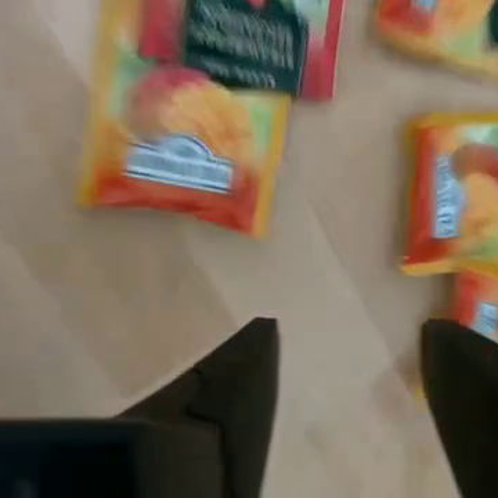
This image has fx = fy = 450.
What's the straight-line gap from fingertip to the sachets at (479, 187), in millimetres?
102 millimetres
